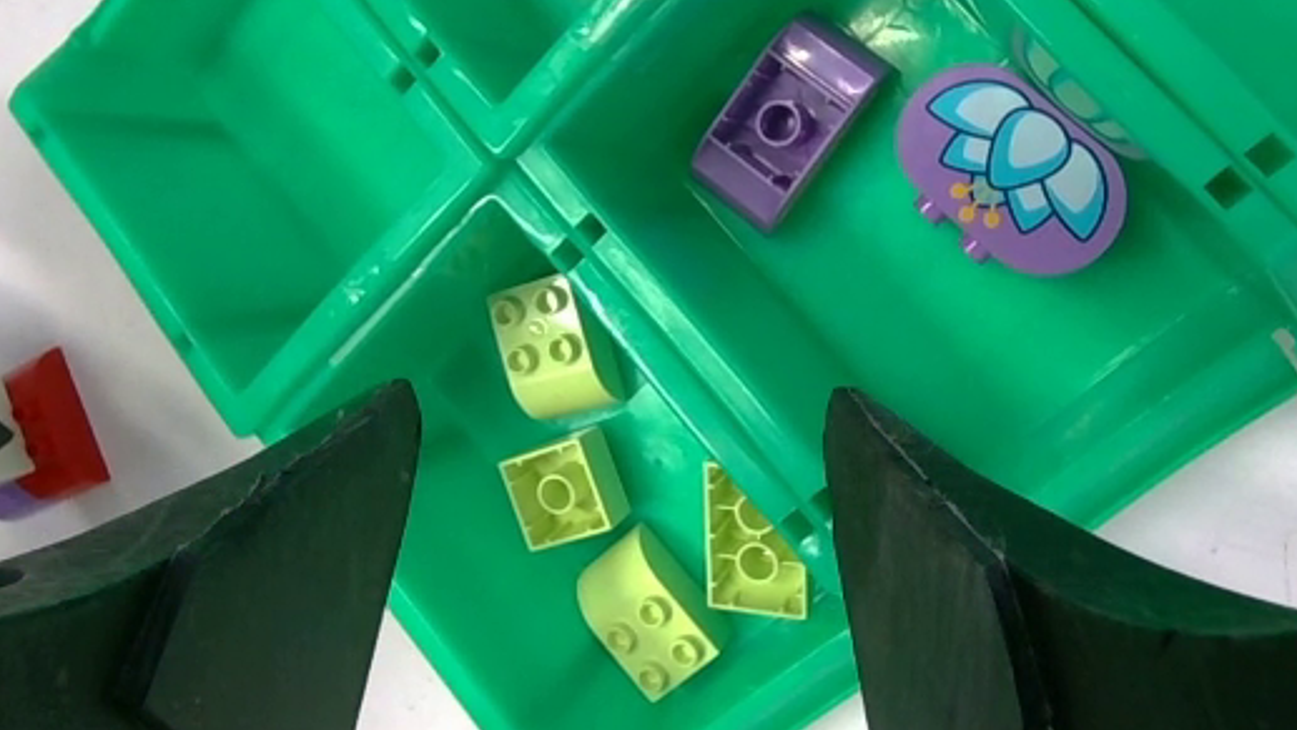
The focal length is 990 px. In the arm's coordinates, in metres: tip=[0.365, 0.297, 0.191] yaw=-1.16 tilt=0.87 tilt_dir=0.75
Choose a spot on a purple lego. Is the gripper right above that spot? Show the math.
Purple lego: at (773, 136)
Where the gripper would land: (840, 305)
Offset right in the picture ≈ -0.016 m
Offset up in the picture ≈ 0.052 m
Picture right, in the arm's axes = (cos(yaw), sin(yaw)) = (cos(-1.16), sin(-1.16)) = (0.399, -0.917)
Picture up, in the arm's axes = (-sin(yaw), cos(yaw)) = (0.917, 0.399)
Move = offset right · picture right + offset up · picture up = -0.016 · (0.399, -0.917) + 0.052 · (0.917, 0.399) = (0.041, 0.035) m
New position = tip + move = (0.365, 0.297) + (0.041, 0.035) = (0.406, 0.332) m
Length of the move = √(0.041² + 0.035²) = 0.054 m
Lined up (within 0.02 m)? 0.054 ≥ 0.02, so no
